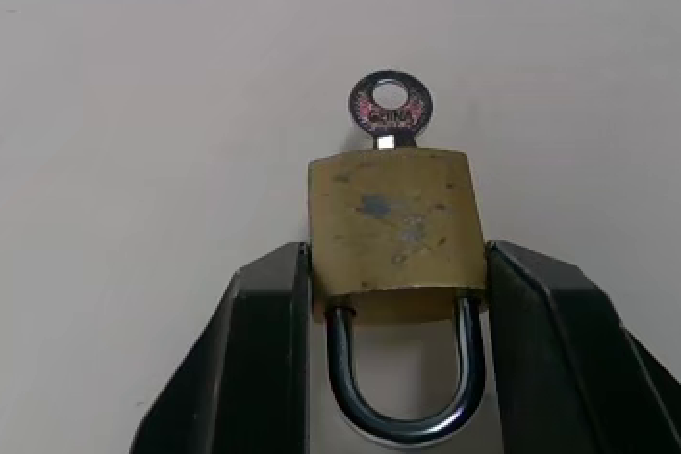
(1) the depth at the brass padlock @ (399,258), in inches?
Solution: 3.7 in
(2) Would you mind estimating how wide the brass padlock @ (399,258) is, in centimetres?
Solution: 2.1 cm
